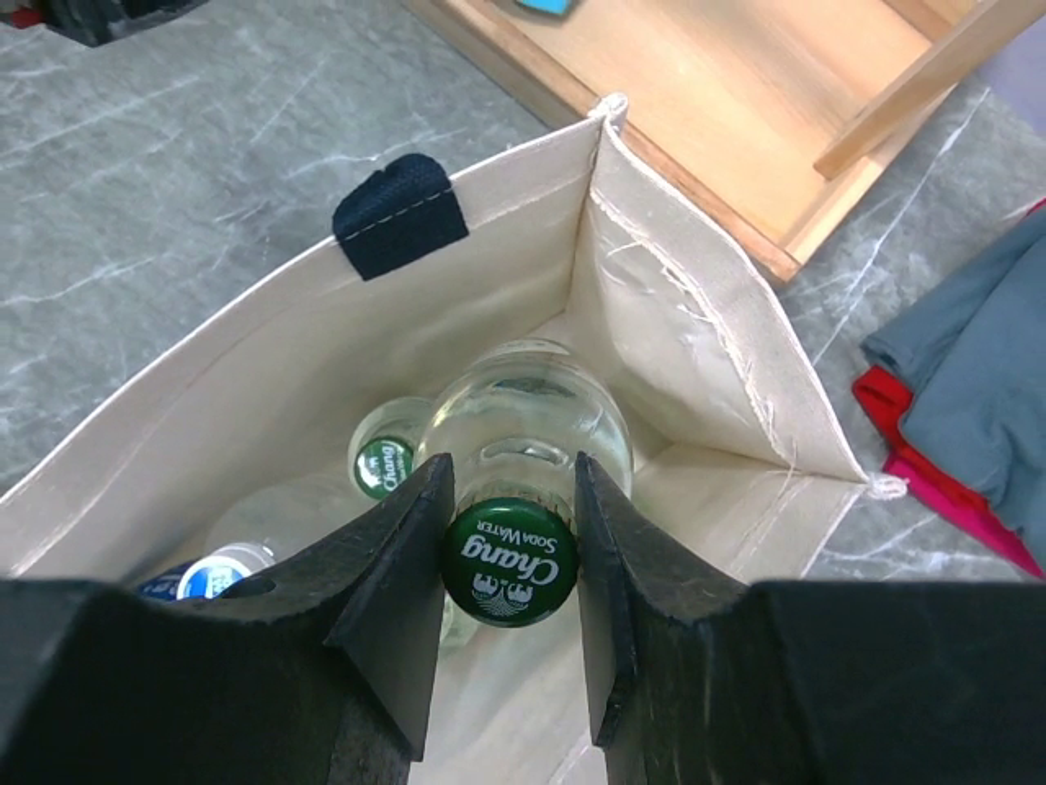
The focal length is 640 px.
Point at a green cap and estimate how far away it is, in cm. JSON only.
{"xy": [510, 551], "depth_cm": 8.8}
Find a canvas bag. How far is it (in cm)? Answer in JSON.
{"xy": [638, 319], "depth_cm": 25.1}
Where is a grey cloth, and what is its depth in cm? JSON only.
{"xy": [968, 347], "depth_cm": 39.9}
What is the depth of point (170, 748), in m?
0.029
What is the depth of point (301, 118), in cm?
44.6
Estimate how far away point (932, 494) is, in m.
0.431
